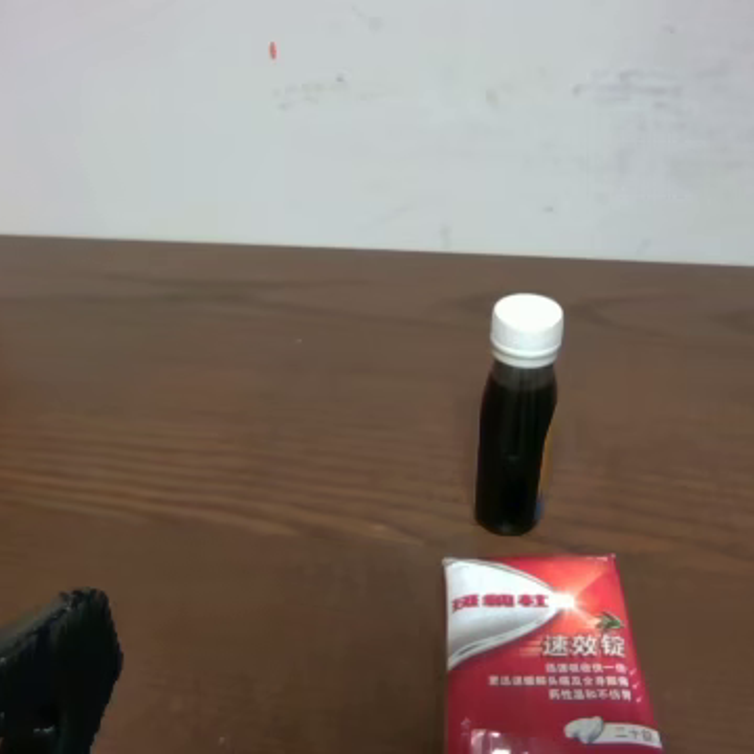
If a loop walks image rows from top to bottom, which of the white cap at (528, 315) or the red packet at (547, 688) does it hit last?
Answer:
the red packet
Is the red packet at (547, 688) closer to the left or right edge of the photo?
Answer:
right
